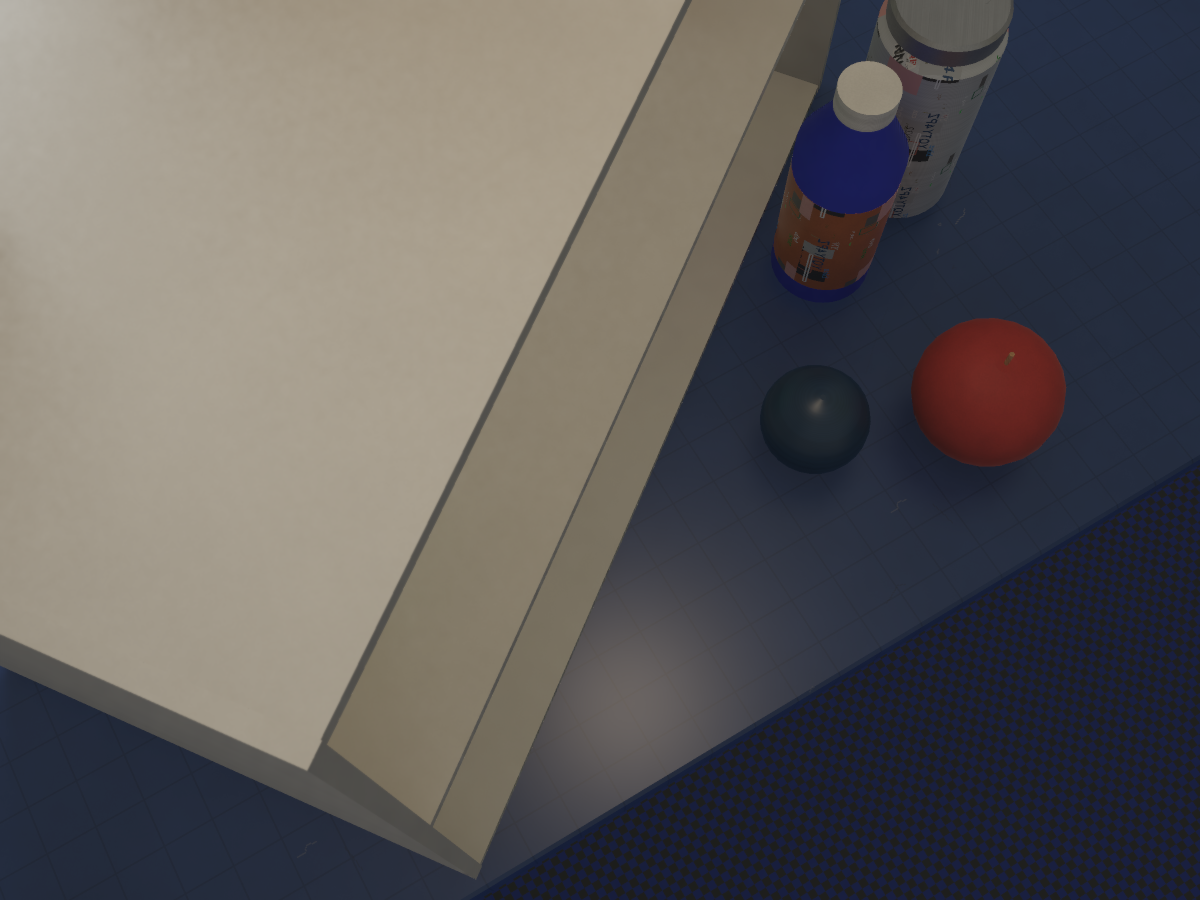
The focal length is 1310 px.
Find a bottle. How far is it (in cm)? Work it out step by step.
Location: (841, 186)
Opposite edges: (791, 163), (893, 200)
Apparent span = √((893 − 791)² + (200 − 163)²) = 109 px
Physical span ≈ 5.4 cm
Distance = focal length × physical span / apparent span = 1310 × 5.4 / 109 = 64.9 cm
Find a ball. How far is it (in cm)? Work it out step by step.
Location: (815, 419)
Opposite edges: (760, 419), (870, 419)
Apparent span = 870 − 760 = 110 px
Physical span ≈ 5.5 cm
Distance = focal length × physical span / apparent span = 1310 × 5.5 / 110 = 65.5 cm
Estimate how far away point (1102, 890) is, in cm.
145.0
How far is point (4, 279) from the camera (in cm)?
32.6
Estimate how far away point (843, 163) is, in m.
0.63
